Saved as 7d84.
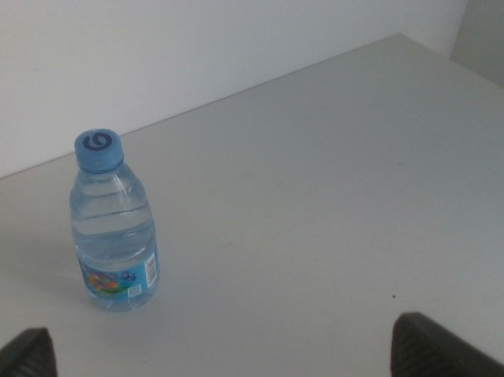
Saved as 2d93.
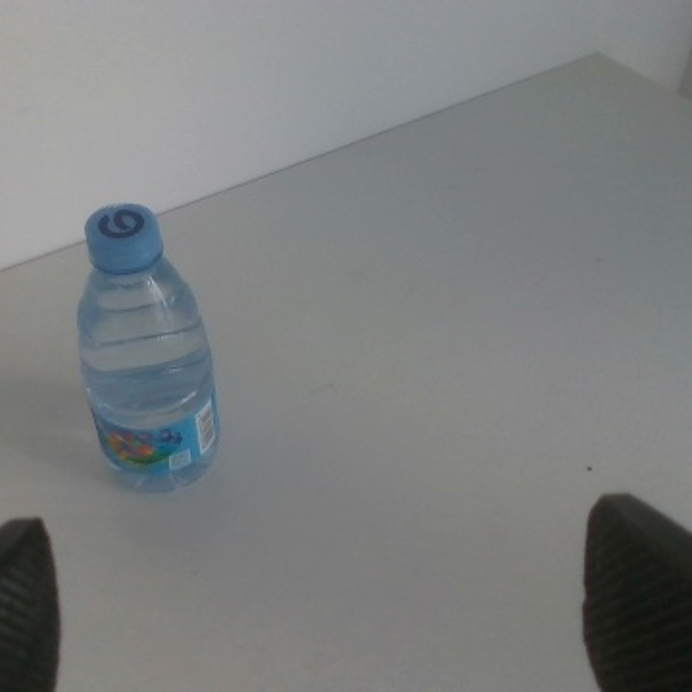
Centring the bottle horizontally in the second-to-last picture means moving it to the right.
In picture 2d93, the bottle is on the left.
